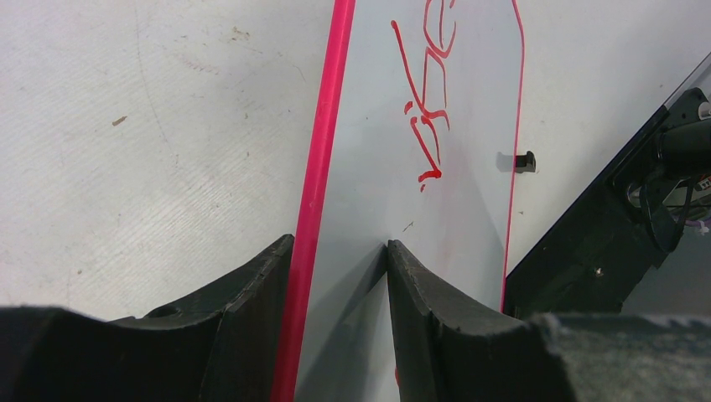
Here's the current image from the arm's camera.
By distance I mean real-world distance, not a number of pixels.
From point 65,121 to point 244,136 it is one hundred thirty-four millimetres.
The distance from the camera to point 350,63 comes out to one hundred thirty-five millimetres.
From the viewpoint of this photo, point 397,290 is one hundred twenty-two millimetres away.
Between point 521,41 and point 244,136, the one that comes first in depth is point 244,136.
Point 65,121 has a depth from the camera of two hundred seventy-eight millimetres.
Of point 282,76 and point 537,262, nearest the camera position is point 282,76.
